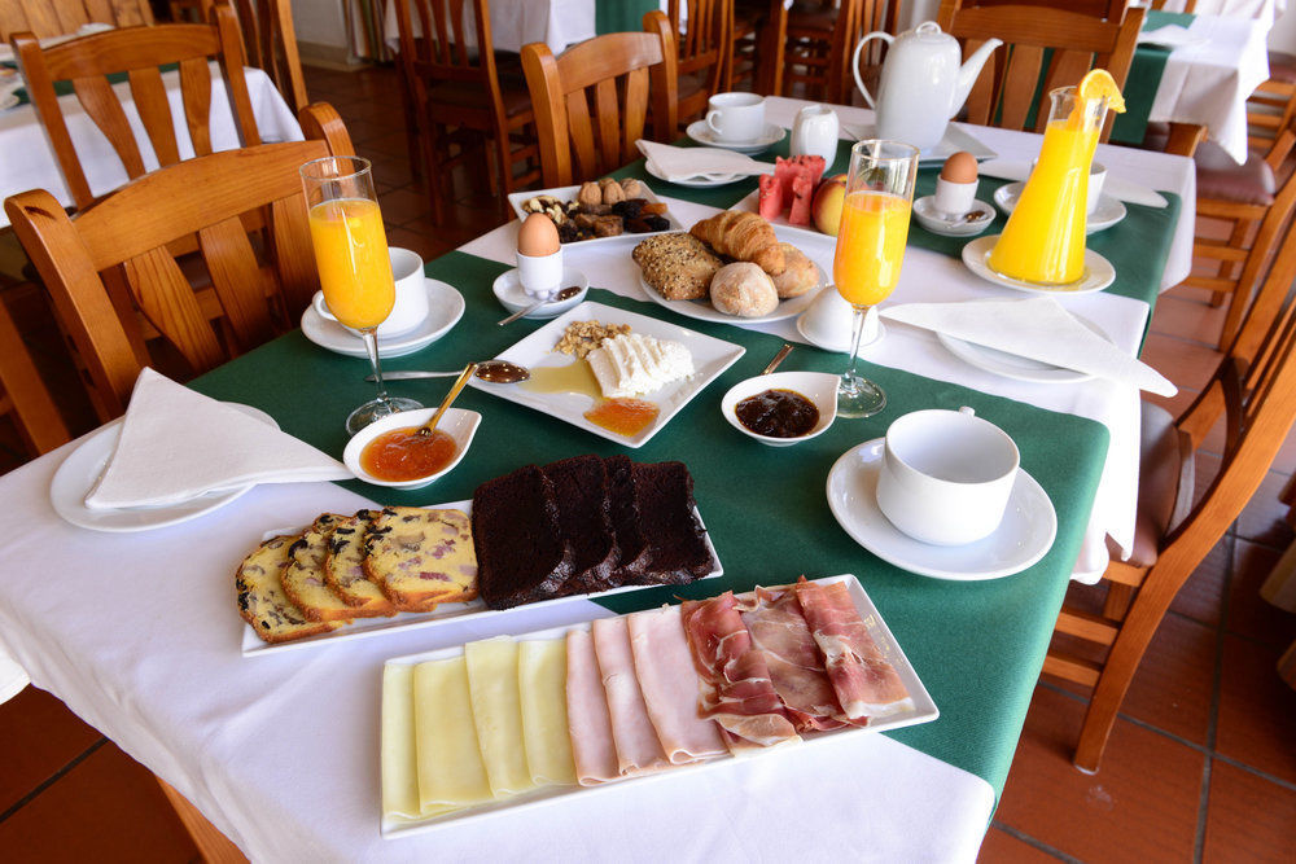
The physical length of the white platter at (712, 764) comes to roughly 303 millimetres.
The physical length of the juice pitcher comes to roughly 214 millimetres.
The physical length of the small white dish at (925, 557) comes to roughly 151 millimetres.
